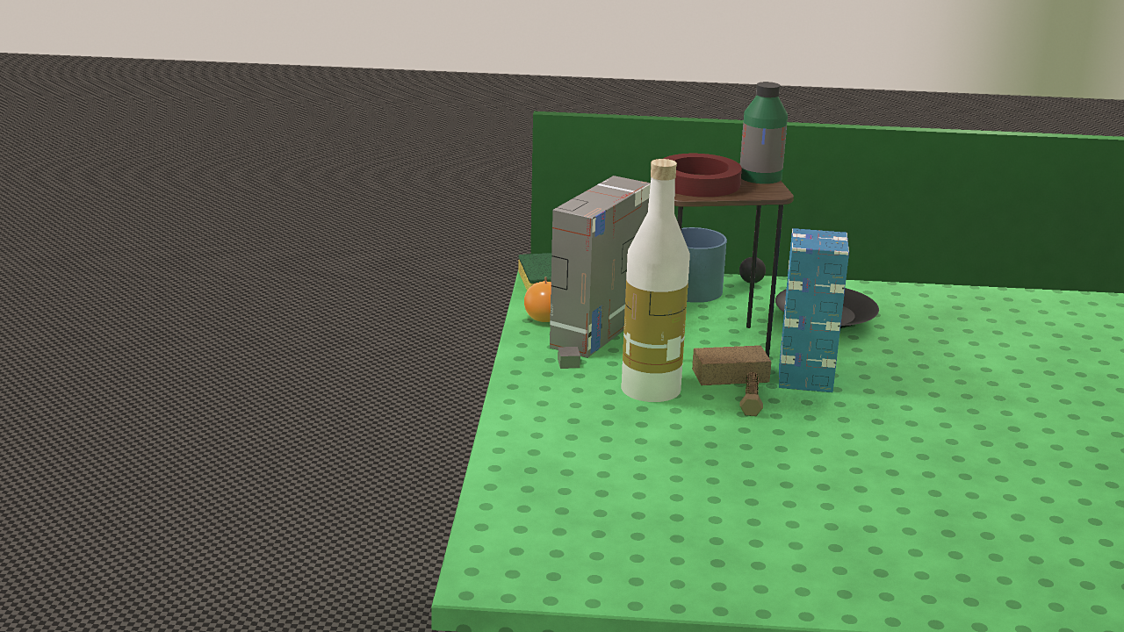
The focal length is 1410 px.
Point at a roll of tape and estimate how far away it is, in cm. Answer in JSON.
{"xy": [714, 178], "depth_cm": 178.2}
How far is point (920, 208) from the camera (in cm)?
243.8
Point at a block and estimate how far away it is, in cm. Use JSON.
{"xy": [568, 357], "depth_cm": 184.2}
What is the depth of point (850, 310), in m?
2.037
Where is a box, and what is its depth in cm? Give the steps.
Location: (813, 310)
Opposite edges: (805, 390), (821, 231)
Apparent span = √((821 − 805)² + (390 − 231)²) = 160 px
Real span ≈ 20.5 cm
Distance from the camera = focal length × real span ÷ apparent span = 1410 × 20.5 ÷ 160 = 180.7 cm
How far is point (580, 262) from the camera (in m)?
1.831
